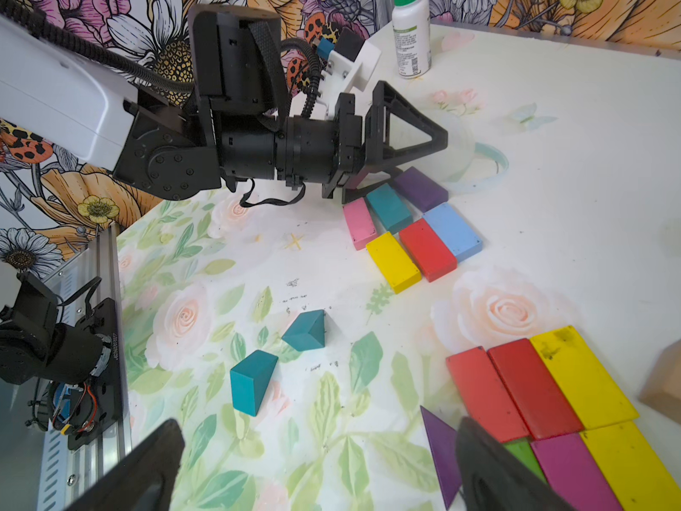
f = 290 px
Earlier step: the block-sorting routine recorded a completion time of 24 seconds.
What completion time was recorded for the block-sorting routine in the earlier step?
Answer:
The recorded completion time was 24 seconds.
Point <466, 292>: more than 100 mm from the lens or not? Yes or no?
Answer:
Yes
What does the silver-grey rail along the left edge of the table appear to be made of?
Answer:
The rail appears to be made of metal.
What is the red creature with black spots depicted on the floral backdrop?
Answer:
A ladybird.
Say the depth of the purple triangle @ <442, 452>.
Answer:
191 mm
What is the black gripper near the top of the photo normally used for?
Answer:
It is normally used for grasping and moving objects.
How far away from the viewer does point <553, 361> sit?
Answer:
214 mm
